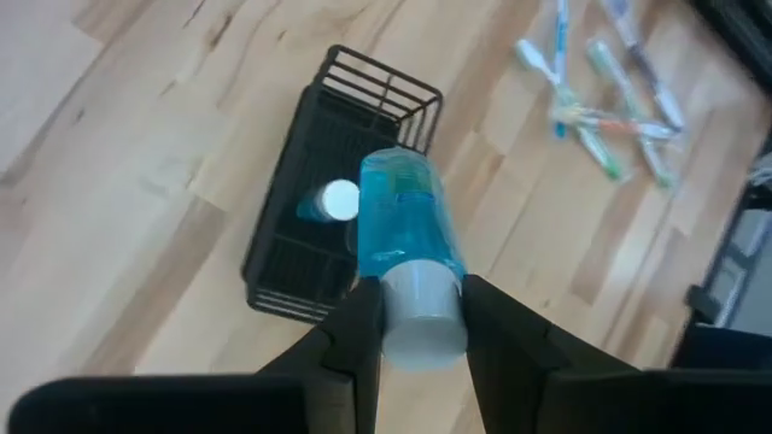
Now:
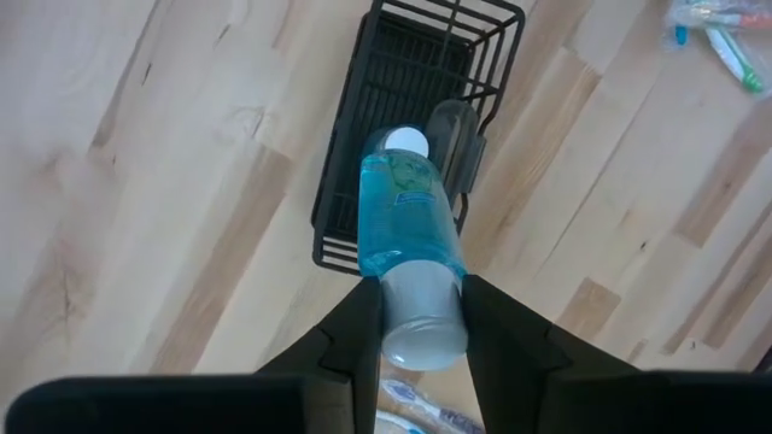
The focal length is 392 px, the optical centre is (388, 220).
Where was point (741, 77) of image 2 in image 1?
[605, 166]
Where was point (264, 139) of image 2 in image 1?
[199, 190]
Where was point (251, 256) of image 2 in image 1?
[171, 310]
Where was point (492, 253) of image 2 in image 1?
hidden
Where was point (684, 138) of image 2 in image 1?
[571, 211]
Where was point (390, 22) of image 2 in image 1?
[328, 95]
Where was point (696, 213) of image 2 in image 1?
[585, 275]
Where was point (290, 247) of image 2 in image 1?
[215, 301]
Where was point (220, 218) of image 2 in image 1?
[140, 269]
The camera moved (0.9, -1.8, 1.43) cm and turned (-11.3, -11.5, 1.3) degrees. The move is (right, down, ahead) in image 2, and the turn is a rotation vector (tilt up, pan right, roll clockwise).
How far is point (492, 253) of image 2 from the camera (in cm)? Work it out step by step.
Same point in image 1: hidden, so can't triangulate
Estimated depth: about 32.8 cm
